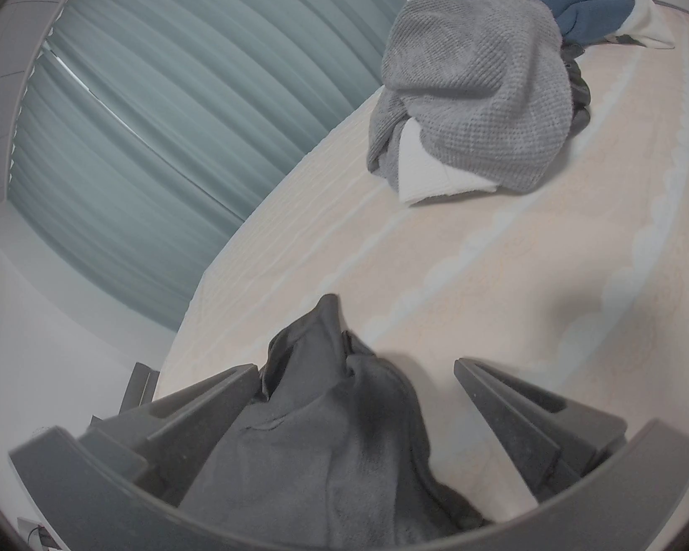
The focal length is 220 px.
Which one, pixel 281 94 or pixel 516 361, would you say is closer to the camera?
pixel 516 361

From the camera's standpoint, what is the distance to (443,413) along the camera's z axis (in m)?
0.086

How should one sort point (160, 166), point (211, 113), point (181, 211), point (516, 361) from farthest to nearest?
point (181, 211), point (160, 166), point (211, 113), point (516, 361)

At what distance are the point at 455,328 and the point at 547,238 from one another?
70 millimetres

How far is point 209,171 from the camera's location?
1.090m

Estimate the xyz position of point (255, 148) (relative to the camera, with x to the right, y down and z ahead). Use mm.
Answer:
(-518, -716, 1060)

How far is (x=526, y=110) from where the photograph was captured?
0.072 meters

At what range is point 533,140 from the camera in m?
0.076

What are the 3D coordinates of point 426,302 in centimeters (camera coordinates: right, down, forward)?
(4.9, 1.6, 12.4)

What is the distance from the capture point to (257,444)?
0.419 feet

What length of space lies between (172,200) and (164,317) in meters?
1.345

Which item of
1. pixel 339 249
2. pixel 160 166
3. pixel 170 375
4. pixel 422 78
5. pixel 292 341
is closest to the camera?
pixel 422 78

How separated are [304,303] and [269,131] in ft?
3.977

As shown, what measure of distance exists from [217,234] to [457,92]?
159.4 centimetres

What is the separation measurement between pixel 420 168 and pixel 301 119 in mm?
1194

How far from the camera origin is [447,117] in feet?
0.332

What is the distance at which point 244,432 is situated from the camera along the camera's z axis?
0.145 metres

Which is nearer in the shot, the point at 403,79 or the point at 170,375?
the point at 403,79

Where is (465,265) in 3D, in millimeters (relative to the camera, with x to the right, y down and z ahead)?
(72, -5, 118)

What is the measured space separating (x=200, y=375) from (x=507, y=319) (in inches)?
17.59

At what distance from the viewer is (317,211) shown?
340mm

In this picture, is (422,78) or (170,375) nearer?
(422,78)

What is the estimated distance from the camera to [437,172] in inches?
5.33
